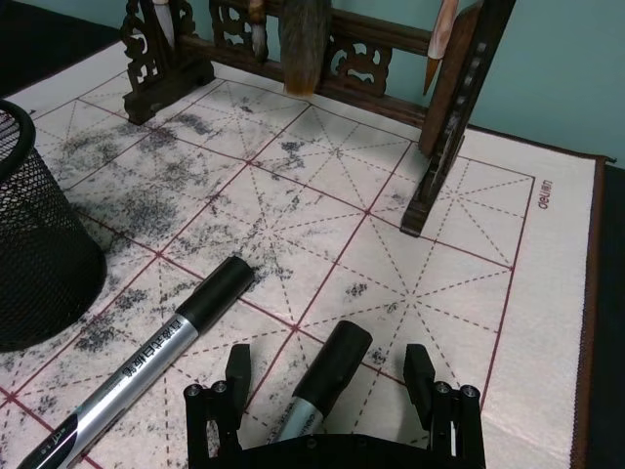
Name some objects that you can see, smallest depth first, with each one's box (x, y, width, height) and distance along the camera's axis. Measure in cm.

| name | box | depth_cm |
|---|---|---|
| silver black marker | [272, 320, 100, 123] | 18.2 |
| black mesh pen holder | [0, 100, 106, 252] | 18.7 |
| calligraphy brush | [423, 0, 36, 96] | 20.0 |
| silver black marker | [18, 257, 236, 212] | 20.7 |
| calligraphy brush | [278, 0, 54, 97] | 21.9 |
| dark wooden brush rack | [121, 0, 394, 235] | 24.7 |
| calligraphy brush | [248, 0, 21, 62] | 25.5 |

